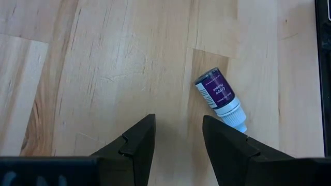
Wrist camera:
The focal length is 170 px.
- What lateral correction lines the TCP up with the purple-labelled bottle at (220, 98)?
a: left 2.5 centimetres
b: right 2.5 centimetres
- b
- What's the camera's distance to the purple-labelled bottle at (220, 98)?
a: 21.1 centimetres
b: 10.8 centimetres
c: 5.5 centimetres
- b
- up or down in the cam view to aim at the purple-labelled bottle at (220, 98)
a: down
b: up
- b
